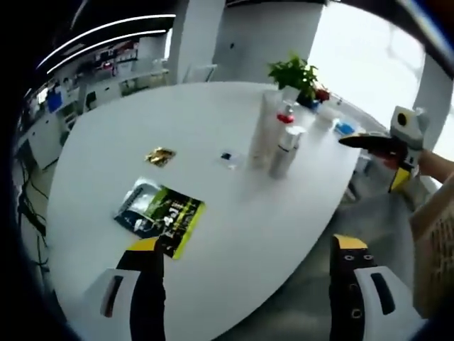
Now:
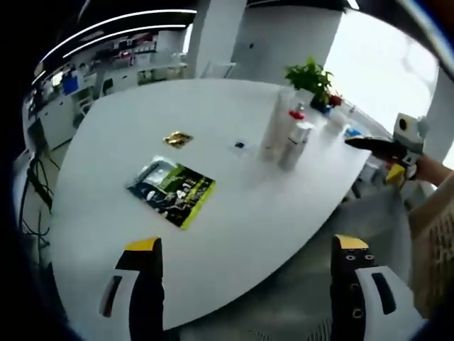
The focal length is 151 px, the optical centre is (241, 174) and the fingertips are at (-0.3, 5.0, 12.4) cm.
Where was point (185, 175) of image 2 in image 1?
[170, 198]
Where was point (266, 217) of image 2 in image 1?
[261, 235]
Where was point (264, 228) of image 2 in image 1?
[261, 247]
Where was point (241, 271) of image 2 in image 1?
[241, 295]
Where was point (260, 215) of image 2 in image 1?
[255, 234]
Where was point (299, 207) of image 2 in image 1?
[295, 218]
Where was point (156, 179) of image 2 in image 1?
[141, 206]
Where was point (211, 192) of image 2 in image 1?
[201, 216]
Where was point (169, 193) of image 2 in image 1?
[156, 221]
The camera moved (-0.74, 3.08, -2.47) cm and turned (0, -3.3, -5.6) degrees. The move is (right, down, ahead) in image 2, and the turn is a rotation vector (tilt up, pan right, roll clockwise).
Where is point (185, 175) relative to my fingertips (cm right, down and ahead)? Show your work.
Same point in image 1: (170, 198)
Lens distortion: too large to triangulate
Depth ≈ 29.3 cm
Right of the camera ≈ -11.6 cm
Down from the camera ≈ 0.1 cm
Offset = (right, down, depth) − fingertips = (-11.6, 0.1, 29.3) − (-0.3, 5.0, 12.4) = (-11.3, -4.9, 16.9) cm
Would closing now pinch that exact spot? no
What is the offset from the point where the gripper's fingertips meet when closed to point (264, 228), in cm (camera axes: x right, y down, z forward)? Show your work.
Same point in image 1: (261, 247)
Lens distortion: too large to triangulate
Depth ≈ 25.2 cm
Right of the camera ≈ 4.1 cm
Down from the camera ≈ 9.4 cm
Offset = (right, down, depth) − fingertips = (4.1, 9.4, 25.2) − (-0.3, 5.0, 12.4) = (4.4, 4.4, 12.8) cm
Would closing now pinch that exact spot? no
